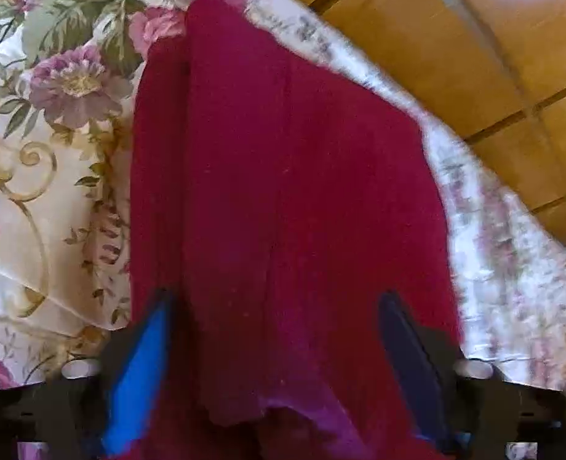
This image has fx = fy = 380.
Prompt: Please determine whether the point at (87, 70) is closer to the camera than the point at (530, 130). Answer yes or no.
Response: Yes.

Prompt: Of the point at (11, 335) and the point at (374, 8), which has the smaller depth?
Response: The point at (11, 335) is the nearer one.

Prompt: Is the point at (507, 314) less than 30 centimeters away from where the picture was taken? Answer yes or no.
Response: No.

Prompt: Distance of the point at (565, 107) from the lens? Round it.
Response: It's 51 centimeters away.

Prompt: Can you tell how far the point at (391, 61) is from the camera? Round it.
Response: 49 centimeters.

